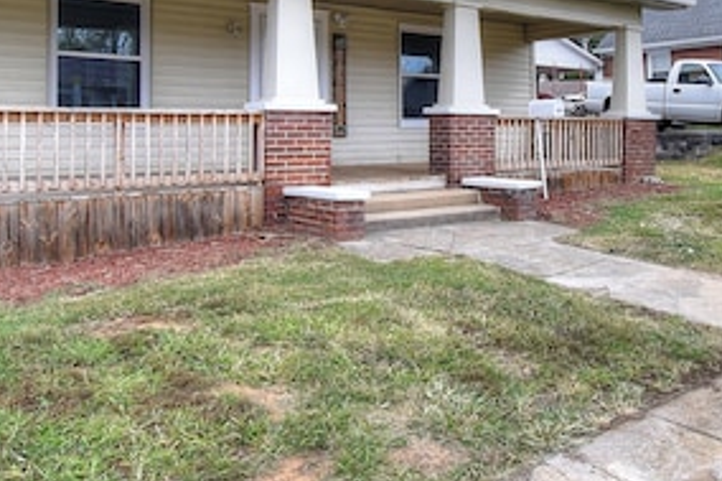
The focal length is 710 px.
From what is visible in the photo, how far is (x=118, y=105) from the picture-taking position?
28.5ft

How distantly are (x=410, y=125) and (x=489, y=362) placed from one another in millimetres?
7673

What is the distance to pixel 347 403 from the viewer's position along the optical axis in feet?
10.7

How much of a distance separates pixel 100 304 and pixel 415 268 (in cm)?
224

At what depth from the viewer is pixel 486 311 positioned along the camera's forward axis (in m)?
4.54

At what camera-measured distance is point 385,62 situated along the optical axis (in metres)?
10.6

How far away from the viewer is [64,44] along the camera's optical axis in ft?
27.3

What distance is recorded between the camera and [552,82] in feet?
95.5

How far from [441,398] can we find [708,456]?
1121 millimetres

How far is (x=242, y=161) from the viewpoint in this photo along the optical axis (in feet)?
24.6

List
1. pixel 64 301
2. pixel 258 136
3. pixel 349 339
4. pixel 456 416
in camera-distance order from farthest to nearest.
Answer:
pixel 258 136 > pixel 64 301 > pixel 349 339 > pixel 456 416

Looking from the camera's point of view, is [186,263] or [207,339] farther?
[186,263]

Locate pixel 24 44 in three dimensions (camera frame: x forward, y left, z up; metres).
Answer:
(8.11, 3.66, 2.20)

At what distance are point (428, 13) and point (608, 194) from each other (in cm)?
386

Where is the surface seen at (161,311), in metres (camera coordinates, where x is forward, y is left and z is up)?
(4.74, 1.21, -0.40)

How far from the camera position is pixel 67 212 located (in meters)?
6.42

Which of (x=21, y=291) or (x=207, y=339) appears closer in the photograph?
(x=207, y=339)

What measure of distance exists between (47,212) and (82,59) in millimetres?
2866

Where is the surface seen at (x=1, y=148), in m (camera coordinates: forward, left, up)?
(6.37, 2.99, 0.82)

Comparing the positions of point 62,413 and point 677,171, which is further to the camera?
point 677,171

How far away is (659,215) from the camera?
792 centimetres

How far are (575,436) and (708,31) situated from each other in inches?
946

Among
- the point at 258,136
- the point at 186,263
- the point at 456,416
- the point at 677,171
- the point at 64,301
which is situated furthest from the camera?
the point at 677,171
